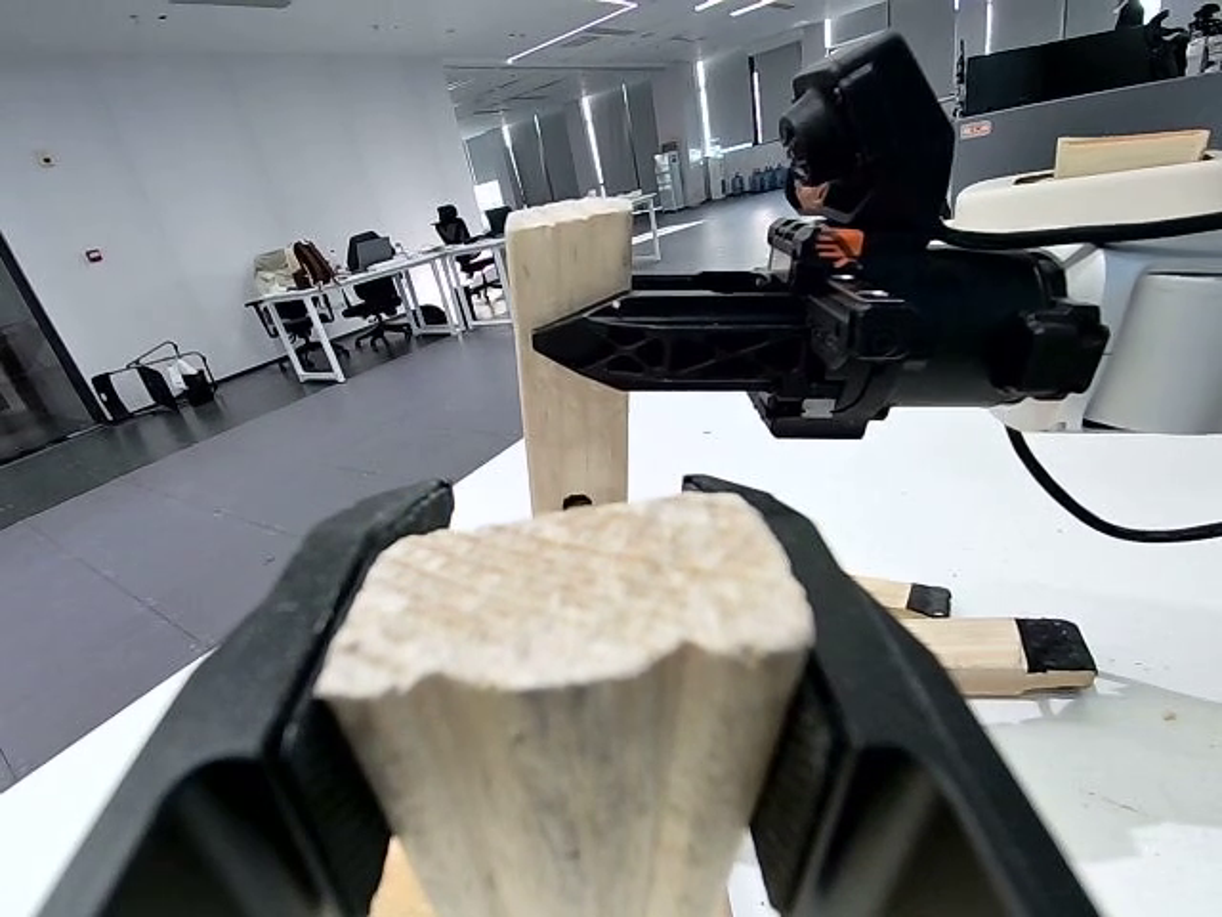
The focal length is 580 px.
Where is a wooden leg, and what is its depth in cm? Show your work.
Position in the image: (558, 688)
Opposite edges: (331, 704), (787, 704)
Size in pixels = 787 - 331 = 456 px
Physical size ≈ 4.5 cm
Distance from the camera = focal length × physical size / size in pixels = 580 × 4.5 / 456 = 5.7 cm
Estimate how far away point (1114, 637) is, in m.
0.290
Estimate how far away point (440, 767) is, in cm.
6.0
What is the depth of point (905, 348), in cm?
15.8
